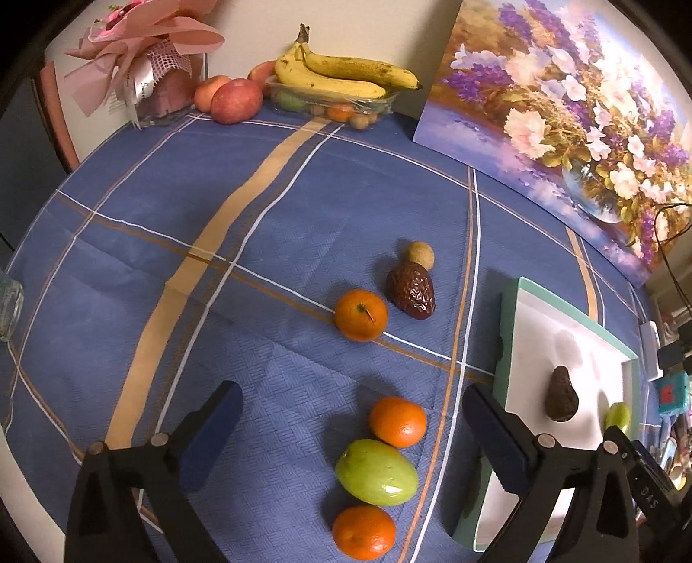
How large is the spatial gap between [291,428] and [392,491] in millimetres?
74

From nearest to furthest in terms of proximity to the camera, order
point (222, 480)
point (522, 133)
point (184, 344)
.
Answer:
point (222, 480)
point (184, 344)
point (522, 133)

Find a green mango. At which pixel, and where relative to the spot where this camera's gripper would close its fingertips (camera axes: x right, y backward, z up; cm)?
(375, 472), offset (1.4, 0.8, -5.6)

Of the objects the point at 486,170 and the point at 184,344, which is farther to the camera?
the point at 486,170

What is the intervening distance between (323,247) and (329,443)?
15.0cm

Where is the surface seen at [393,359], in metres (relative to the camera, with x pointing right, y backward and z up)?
(0.032, -0.186, -0.039)

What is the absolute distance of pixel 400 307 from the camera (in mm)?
194

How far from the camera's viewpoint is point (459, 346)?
198 mm

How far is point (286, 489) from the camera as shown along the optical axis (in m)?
0.137

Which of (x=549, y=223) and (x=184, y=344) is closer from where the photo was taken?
(x=184, y=344)

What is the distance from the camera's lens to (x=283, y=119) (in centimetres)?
30.3

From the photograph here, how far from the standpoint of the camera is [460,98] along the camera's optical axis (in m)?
0.250

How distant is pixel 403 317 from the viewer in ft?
0.659

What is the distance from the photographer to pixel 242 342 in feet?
0.566

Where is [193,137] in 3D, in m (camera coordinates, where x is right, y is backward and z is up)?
(-0.216, -0.266, 0.230)

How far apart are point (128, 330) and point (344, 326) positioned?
0.572 ft

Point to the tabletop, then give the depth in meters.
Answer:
(130, 242), 0.187 meters

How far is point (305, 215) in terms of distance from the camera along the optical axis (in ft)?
0.743

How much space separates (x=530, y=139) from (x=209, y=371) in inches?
17.95
